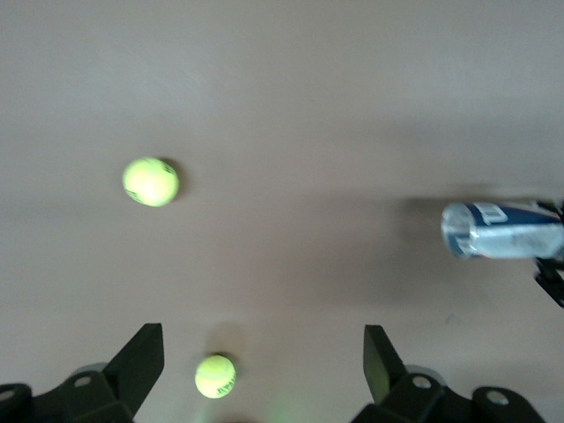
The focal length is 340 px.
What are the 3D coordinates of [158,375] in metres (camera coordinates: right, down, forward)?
(-0.055, 0.070, 0.147)

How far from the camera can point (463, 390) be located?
2.132 feet

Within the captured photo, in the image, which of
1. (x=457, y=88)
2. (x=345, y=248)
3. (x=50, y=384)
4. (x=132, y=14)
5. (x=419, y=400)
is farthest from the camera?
(x=50, y=384)

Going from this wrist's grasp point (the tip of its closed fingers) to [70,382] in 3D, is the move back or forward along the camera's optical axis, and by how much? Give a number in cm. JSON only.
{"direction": "back", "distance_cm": 6.0}

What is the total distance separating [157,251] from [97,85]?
26.1cm

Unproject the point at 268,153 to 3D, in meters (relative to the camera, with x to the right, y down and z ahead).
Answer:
(-0.024, -0.091, 0.507)

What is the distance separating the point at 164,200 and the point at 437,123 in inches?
16.12

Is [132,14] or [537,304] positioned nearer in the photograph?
[132,14]

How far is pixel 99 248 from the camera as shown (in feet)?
1.823

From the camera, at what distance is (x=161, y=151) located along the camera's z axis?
505 mm

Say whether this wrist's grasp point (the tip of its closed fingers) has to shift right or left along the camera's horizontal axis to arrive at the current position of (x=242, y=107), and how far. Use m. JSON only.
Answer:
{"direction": "left", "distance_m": 0.049}

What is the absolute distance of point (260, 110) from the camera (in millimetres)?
487

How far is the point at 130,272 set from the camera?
570 mm

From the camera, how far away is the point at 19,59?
0.465m

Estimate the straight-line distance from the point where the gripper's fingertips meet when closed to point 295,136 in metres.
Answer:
0.379

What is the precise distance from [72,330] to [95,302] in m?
0.078

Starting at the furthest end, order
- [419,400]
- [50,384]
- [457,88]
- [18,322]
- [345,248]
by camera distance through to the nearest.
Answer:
[50,384] → [18,322] → [345,248] → [457,88] → [419,400]

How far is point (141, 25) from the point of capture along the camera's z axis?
452mm

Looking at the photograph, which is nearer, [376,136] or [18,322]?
[376,136]

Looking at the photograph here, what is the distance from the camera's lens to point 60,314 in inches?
23.44

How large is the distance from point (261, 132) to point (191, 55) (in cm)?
14.0

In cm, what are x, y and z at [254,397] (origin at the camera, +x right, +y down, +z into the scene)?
(-5.9, 35.3, 65.7)

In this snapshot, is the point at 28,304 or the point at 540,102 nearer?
the point at 540,102

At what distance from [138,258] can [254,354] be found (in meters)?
0.268

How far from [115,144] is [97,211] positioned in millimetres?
113

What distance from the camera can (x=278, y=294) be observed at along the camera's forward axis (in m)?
0.582

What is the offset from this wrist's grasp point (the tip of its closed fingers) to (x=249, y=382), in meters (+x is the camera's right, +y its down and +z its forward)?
(-0.056, 0.254, 0.480)
